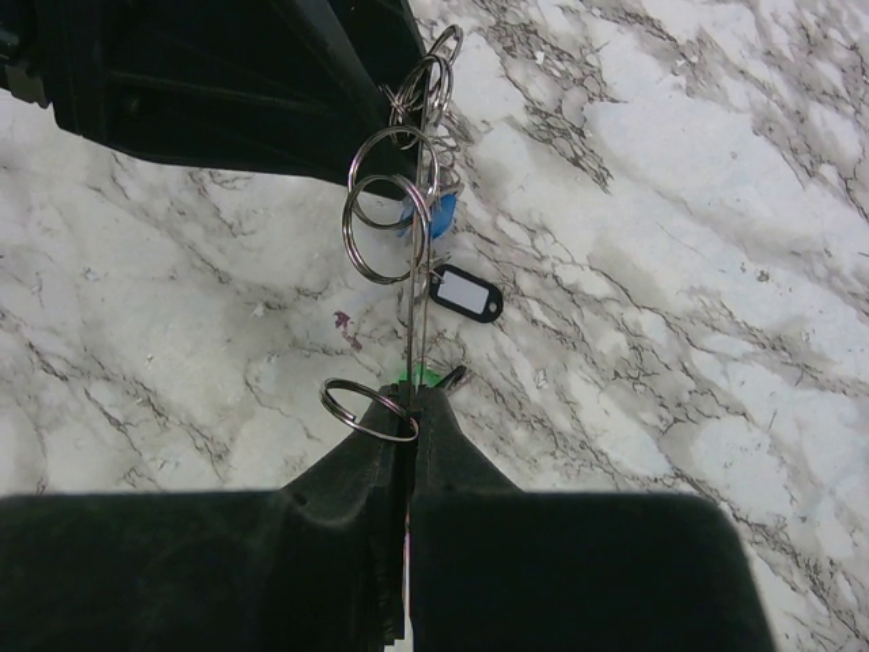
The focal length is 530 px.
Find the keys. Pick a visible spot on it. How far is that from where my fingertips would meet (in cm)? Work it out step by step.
Where the fingertips would meet: at (417, 399), depth ≈ 14.9 cm
Keys: at (465, 292), depth ≈ 29.9 cm
Ahead = object depth − fingertip depth = 29.9 − 14.9 = 15.0 cm
Right of the fingertips ≈ 2.1 cm
Down from the fingertips ≈ -4.0 cm
Straight-line distance = √(ahead² + right² + down²) = √(15.0² + 2.1² + (-4.0)²) = 15.7 cm
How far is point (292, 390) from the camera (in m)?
0.291
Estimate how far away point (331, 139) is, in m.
0.141
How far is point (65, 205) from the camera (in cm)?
29.8
